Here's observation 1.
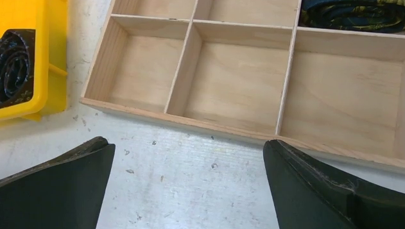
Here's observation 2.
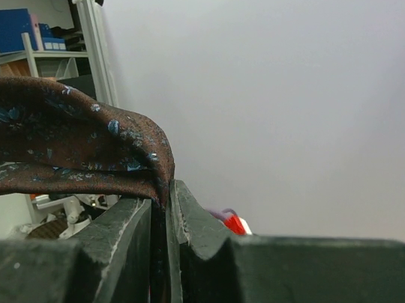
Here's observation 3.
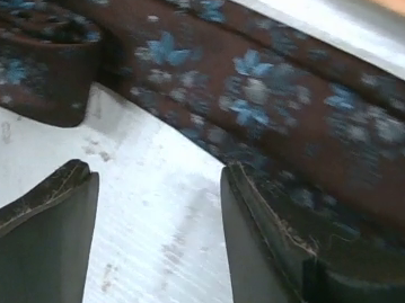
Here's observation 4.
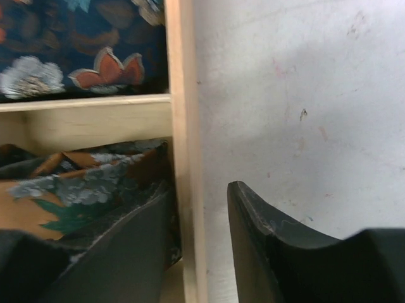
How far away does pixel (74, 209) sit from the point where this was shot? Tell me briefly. 12.0 cm or so.
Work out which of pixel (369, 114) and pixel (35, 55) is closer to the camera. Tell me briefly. It looks like pixel (35, 55) is nearer.
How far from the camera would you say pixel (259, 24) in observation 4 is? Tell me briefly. Looks like 15.1 cm.
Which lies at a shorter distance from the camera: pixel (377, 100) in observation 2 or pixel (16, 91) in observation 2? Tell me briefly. Pixel (16, 91) in observation 2 is the nearer one.
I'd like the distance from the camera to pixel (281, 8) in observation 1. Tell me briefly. Approximately 33.0 cm.
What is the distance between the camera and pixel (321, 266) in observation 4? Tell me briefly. The depth is 4.0 cm.
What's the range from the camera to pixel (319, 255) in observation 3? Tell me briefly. Looks like 7.9 cm.
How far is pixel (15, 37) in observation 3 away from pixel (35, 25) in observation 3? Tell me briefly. ~1.2 cm
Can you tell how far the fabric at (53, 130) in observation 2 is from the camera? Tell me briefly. Around 14.4 cm.
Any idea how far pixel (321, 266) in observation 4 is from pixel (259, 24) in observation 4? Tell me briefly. Straight line: 14.2 cm.
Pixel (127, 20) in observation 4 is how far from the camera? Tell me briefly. Maybe 10.8 cm.
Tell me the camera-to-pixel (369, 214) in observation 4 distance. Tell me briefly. 16.8 cm.
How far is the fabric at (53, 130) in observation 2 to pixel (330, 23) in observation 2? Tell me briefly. Around 62.7 cm.
